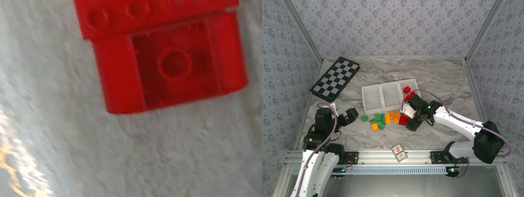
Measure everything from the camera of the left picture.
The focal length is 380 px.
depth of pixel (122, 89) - 148 mm
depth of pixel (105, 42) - 146 mm
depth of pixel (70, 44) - 166 mm
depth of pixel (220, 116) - 174 mm
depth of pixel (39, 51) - 166 mm
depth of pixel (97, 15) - 143 mm
